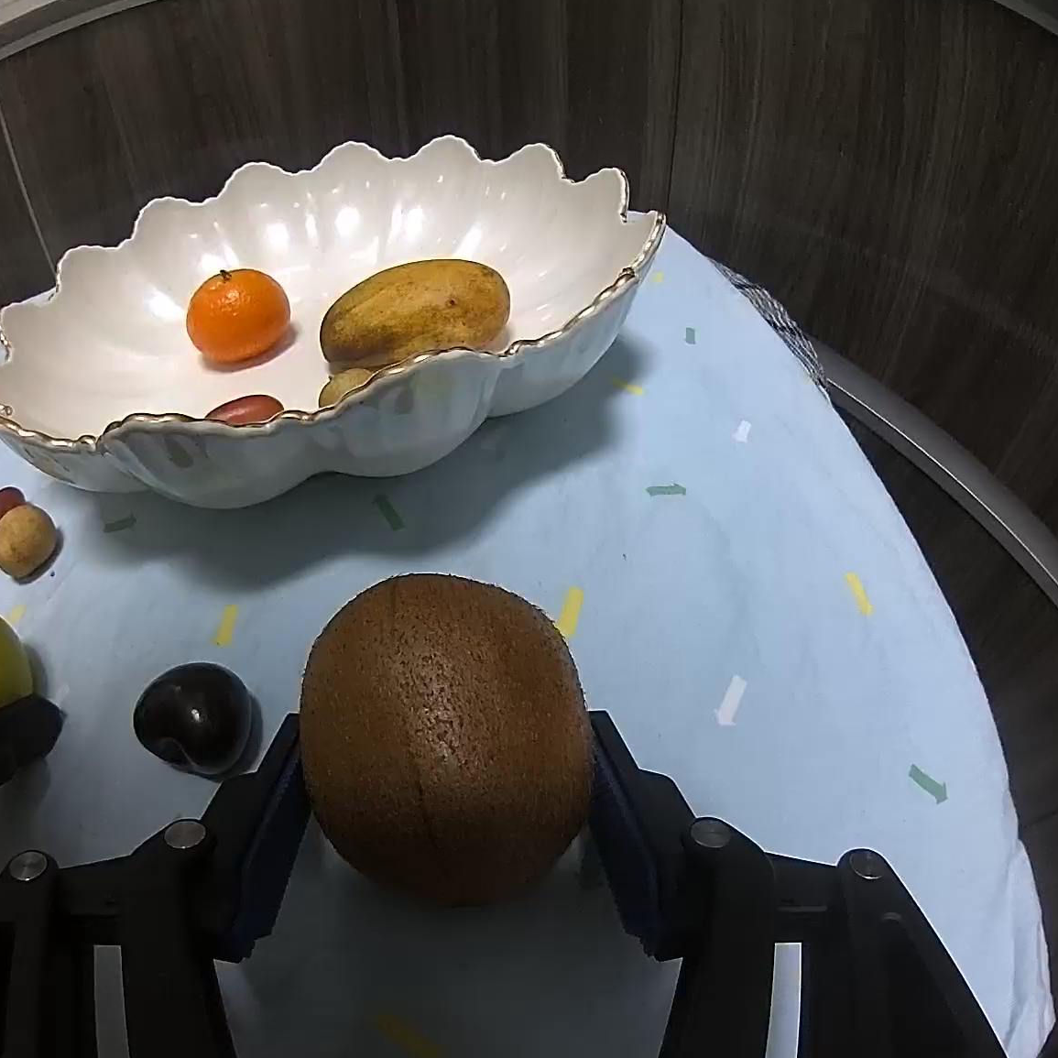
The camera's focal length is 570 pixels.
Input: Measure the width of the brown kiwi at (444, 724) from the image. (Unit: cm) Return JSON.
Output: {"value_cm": 5.1}
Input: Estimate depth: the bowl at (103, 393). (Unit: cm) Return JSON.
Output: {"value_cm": 21.1}
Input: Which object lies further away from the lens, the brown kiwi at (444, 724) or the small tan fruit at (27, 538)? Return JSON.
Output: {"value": "small tan fruit"}
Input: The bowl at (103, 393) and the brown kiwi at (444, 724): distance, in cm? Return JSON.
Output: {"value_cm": 22.5}
